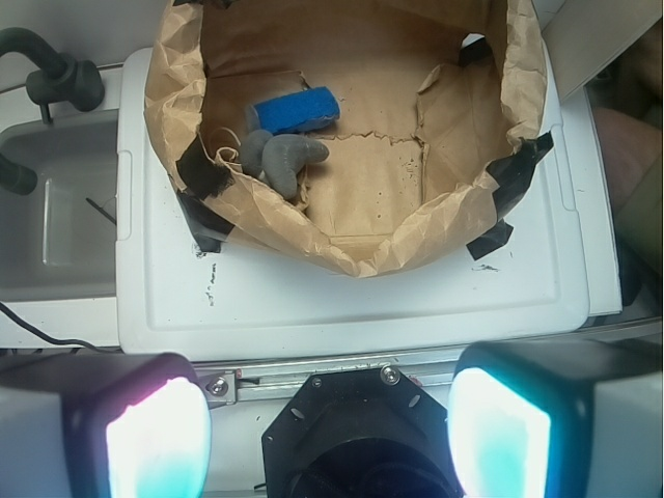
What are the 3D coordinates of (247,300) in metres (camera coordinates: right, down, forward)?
(-0.059, 0.040, 0.297)

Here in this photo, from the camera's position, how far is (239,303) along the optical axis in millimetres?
297

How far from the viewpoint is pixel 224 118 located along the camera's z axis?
307 millimetres

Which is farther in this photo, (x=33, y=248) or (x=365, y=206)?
(x=33, y=248)

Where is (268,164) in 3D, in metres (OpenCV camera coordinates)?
(-0.035, -0.066, 0.254)

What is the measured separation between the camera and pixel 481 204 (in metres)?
0.185

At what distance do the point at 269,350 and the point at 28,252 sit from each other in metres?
0.307

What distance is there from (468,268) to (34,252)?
456mm

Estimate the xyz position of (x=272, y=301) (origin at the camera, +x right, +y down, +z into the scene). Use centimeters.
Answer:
(-3.7, 4.1, 29.6)

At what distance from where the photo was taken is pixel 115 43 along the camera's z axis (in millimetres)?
350

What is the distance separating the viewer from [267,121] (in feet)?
0.937

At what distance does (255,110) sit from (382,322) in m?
0.209

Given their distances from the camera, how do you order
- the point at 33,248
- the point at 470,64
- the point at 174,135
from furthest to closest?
the point at 33,248 > the point at 470,64 > the point at 174,135

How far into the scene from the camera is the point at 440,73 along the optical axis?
300mm

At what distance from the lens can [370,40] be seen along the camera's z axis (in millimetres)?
300

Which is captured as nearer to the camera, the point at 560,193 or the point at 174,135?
the point at 174,135

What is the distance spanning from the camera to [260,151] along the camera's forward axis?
0.273 m

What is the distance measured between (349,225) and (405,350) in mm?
117

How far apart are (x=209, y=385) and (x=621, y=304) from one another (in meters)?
0.379

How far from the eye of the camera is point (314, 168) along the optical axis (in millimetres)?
302

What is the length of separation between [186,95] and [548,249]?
0.313 meters

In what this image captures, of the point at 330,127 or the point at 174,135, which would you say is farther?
the point at 330,127

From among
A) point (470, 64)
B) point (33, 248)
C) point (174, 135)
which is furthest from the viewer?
point (33, 248)
